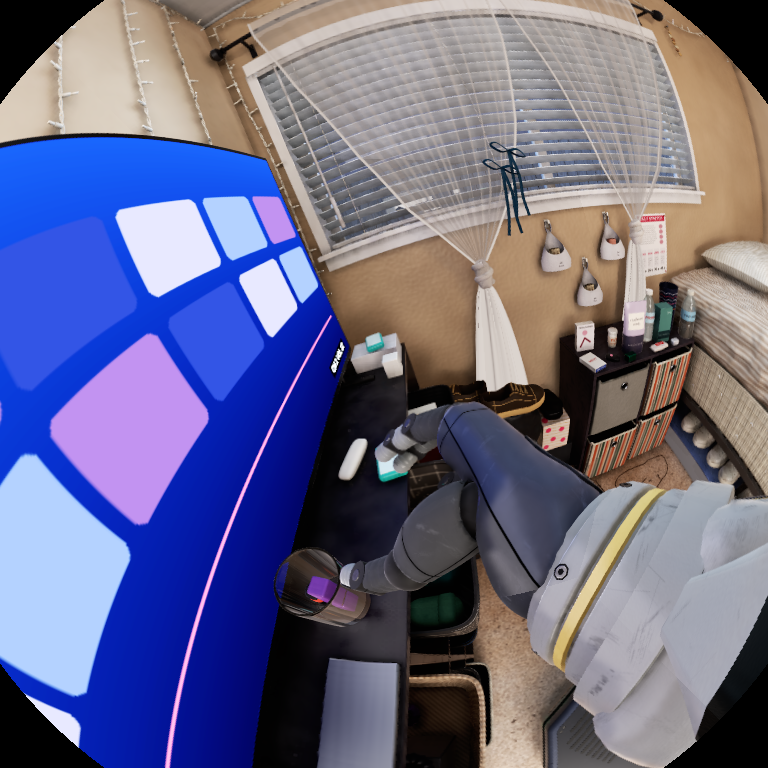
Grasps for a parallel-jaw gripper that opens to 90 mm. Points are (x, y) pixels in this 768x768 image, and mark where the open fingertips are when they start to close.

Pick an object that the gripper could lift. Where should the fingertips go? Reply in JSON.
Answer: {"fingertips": [[337, 463], [371, 463]]}

